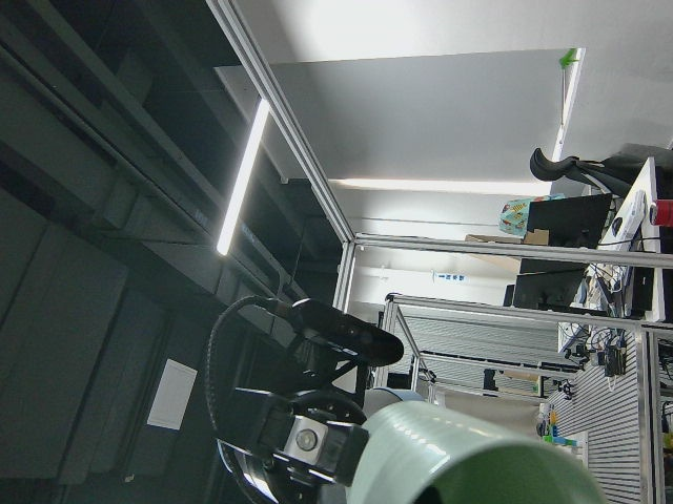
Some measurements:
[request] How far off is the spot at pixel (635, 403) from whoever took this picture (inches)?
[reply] 65.6 inches.
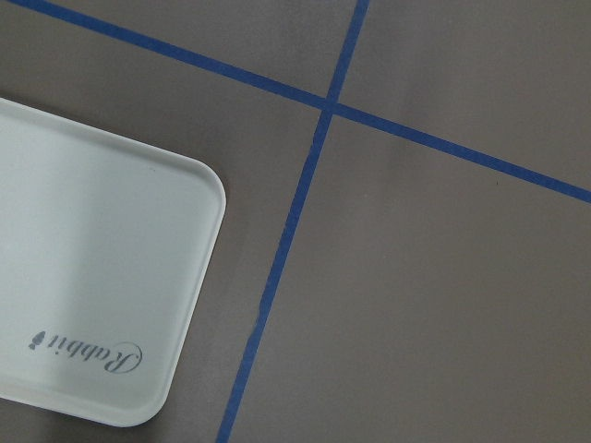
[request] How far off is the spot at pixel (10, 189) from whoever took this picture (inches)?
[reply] 13.3 inches.
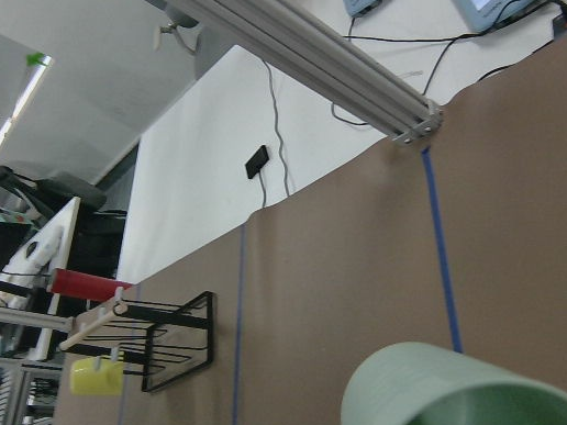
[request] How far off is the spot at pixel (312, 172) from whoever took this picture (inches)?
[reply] 36.9 inches.
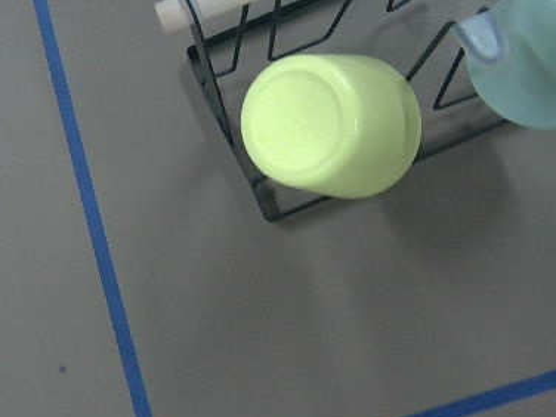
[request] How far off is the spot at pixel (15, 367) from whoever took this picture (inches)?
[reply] 17.2 inches.
